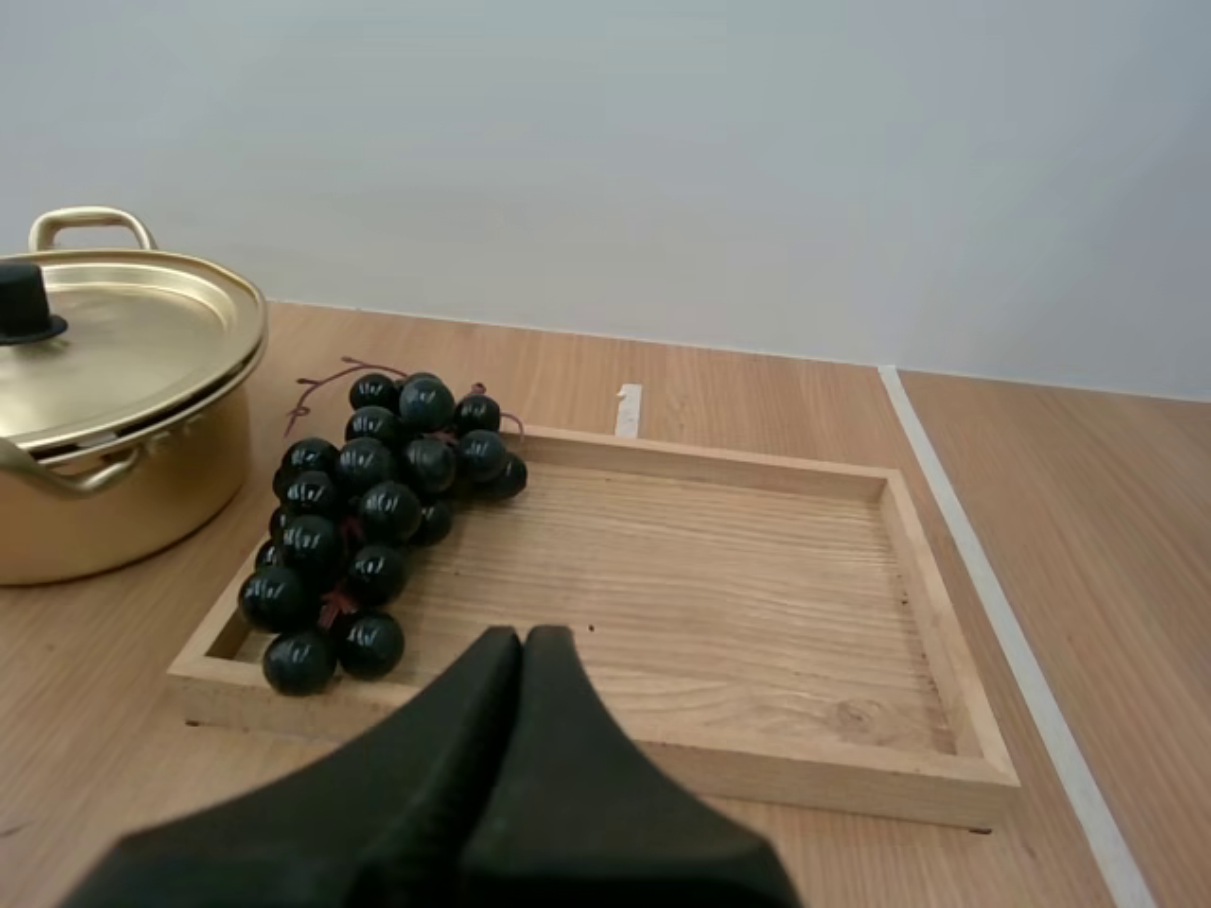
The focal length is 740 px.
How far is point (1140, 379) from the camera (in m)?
0.468
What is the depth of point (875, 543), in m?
0.321
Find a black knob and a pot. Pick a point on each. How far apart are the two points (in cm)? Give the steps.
Black knob: pixel (27, 320), depth: about 27.1 cm
Pot: pixel (133, 349), depth: about 28.1 cm
Difference in the image plane: about 3.4 cm
Depth difference = 28.1 - 27.1 = 1.0 cm
Distance = sqrt(difference in the image plane^2 + depth difference^2) = sqrt(3.4^2 + 1.0^2) = 3.5 cm
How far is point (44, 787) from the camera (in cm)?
21.6
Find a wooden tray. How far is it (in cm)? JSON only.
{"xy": [754, 604], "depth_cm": 28.6}
